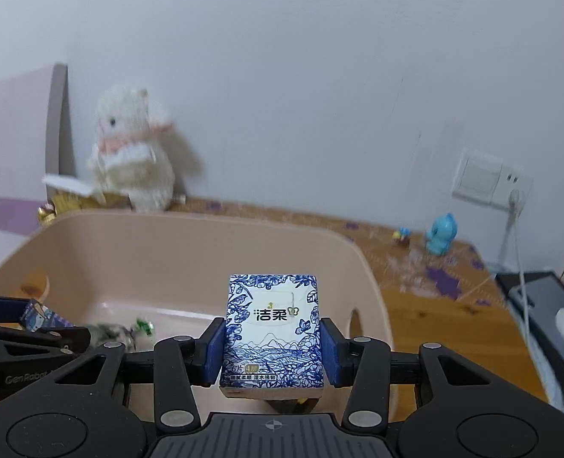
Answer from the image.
Input: I'm trying to figure out if the point at column 431, row 315 or the point at column 61, row 279 is closer to the camera. Which?
Output: The point at column 61, row 279 sits closer.
Input: Who's closer to the camera, the point at column 330, row 251 or the point at column 419, row 51?
Output: The point at column 330, row 251, by the look of it.
Input: What's the length of the vector from the point at column 11, row 381 to the point at column 419, row 51? Answer in inches. Round it.
Output: I get 23 in.
Input: Compare the depth of the point at column 540, row 316 and the point at column 161, row 381; which is closer to the camera?
Output: The point at column 161, row 381 is nearer the lens.
Input: So how far is the point at column 540, row 316 from the point at column 61, row 279? Answer in inches. Round it.
Output: Around 28 in, point to point.
